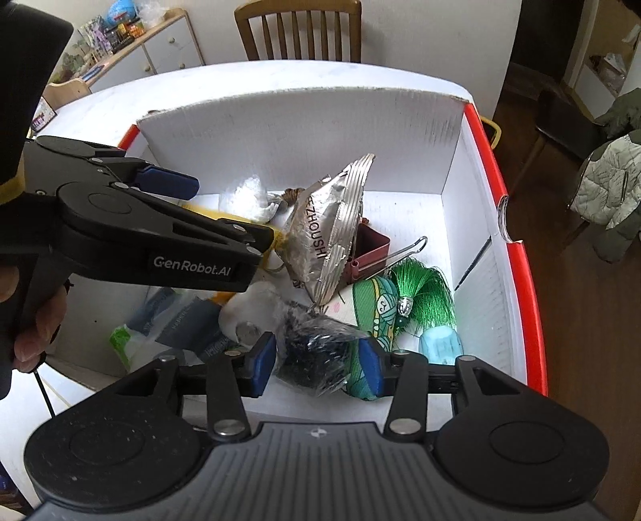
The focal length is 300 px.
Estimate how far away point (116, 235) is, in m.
0.076
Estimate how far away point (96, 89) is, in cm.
60.4
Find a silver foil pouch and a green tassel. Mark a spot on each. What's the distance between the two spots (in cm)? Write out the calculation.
Silver foil pouch: at (315, 248), depth ~ 17.9 cm
Green tassel: at (419, 283), depth ~ 19.5 cm
Difference in the image plane ~ 7.4 cm
Depth difference = 19.5 - 17.9 = 1.6 cm
Straight-line distance = sqrt(difference in the image plane**2 + depth difference**2) = sqrt(7.4**2 + 1.6**2) = 7.6 cm
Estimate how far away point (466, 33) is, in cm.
71.5
